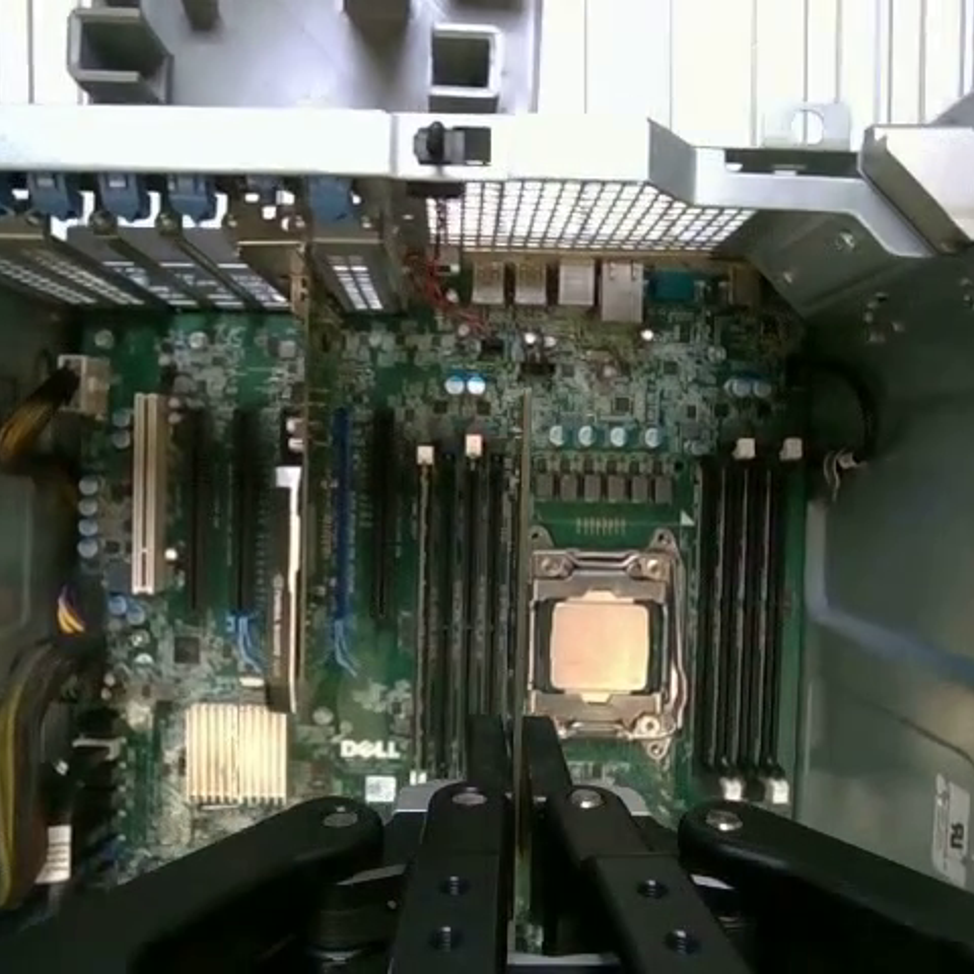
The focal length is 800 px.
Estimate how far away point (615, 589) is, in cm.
34.8
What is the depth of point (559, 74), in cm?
36.9
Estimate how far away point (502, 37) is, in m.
0.362
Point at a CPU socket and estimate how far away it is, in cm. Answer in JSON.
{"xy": [605, 678], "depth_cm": 34.8}
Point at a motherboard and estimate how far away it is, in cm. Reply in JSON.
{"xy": [366, 532], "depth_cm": 35.3}
